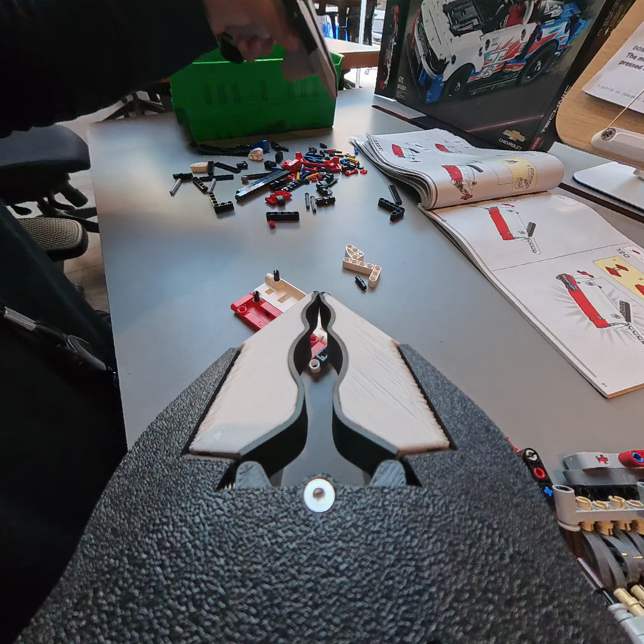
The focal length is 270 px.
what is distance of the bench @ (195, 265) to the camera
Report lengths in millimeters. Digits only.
273
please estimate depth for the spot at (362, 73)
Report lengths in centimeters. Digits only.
214.3
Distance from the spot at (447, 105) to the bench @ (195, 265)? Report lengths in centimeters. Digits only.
60.7
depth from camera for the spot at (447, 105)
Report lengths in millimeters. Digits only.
548
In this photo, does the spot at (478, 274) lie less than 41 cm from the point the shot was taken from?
Yes
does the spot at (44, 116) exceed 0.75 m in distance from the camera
No
